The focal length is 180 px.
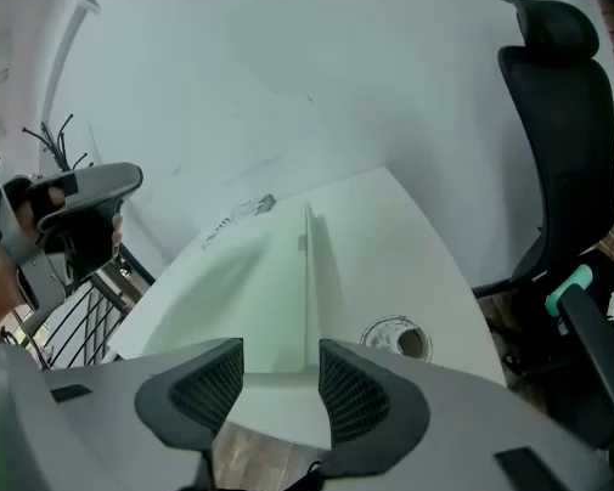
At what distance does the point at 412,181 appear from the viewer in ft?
1.722

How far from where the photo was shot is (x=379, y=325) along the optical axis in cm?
17.4

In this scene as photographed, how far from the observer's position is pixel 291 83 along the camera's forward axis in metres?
0.415

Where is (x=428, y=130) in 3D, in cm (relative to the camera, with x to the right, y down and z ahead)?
(34.6, -31.6, 43.2)

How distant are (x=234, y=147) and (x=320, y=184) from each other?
12.30 inches

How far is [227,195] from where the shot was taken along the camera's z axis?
2.142ft

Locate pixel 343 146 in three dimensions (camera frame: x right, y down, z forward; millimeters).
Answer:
(111, -286, 505)

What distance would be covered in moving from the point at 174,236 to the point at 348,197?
0.904 meters

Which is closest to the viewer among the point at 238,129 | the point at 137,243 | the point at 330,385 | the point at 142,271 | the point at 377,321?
the point at 330,385

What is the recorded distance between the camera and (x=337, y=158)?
1.729ft

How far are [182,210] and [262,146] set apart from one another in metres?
0.497

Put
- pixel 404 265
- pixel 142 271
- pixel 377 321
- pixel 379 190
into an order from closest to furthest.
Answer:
pixel 377 321, pixel 404 265, pixel 379 190, pixel 142 271

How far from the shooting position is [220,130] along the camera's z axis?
1.677 feet

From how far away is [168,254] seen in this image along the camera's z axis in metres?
0.950

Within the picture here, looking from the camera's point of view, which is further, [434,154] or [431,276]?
[434,154]

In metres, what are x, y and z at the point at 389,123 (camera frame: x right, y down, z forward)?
(0.235, -0.331, 0.445)

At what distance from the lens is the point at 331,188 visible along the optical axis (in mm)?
532

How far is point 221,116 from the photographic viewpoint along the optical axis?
48.1 cm

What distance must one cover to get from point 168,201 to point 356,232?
848mm

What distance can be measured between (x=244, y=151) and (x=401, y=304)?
0.601 meters

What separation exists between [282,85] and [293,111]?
0.080 metres

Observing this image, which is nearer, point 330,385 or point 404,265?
point 330,385

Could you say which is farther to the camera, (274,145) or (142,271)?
(142,271)
